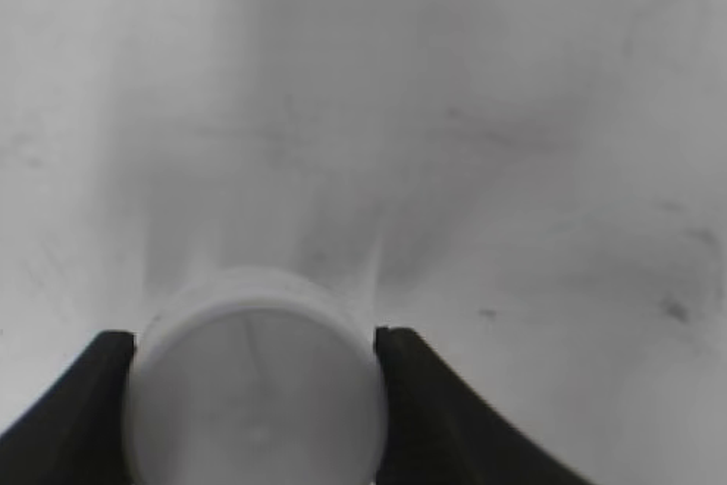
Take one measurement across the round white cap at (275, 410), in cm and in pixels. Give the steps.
Actual size ≈ 3.7 cm
Edges: (124, 410), (385, 410)
Size in pixels = 385 - 124 = 261 px
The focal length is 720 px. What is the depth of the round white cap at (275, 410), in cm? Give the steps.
Distance from the camera = focal length * actual size / size in pixels = 720 * 3.7 / 261 = 10.2 cm
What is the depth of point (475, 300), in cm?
13.2
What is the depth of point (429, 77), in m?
0.123
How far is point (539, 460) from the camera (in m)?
0.080
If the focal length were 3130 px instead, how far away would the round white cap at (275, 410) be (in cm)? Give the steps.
Distance from the camera = focal length * actual size / size in pixels = 3130 * 3.7 / 261 = 44.4 cm
